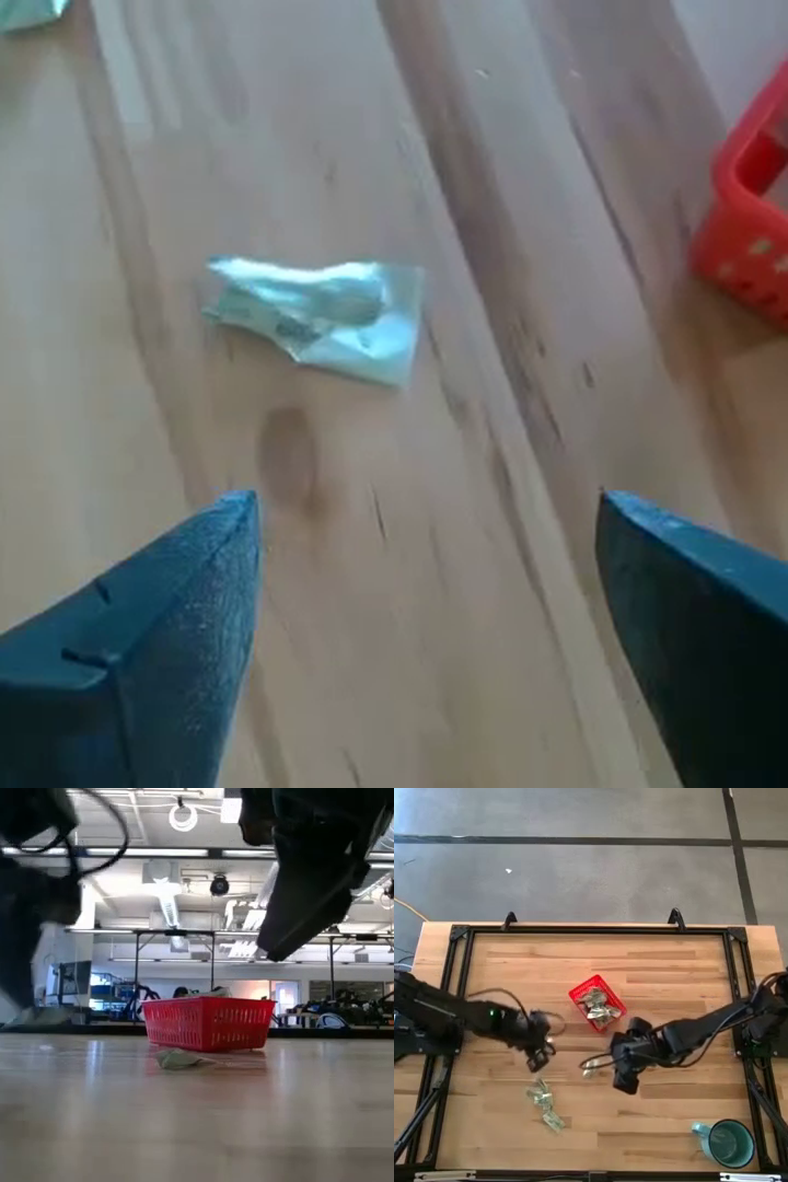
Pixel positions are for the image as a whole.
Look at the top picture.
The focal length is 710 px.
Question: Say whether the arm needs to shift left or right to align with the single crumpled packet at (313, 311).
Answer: Left, I think.

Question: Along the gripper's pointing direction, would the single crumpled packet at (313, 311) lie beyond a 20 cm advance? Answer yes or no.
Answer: no

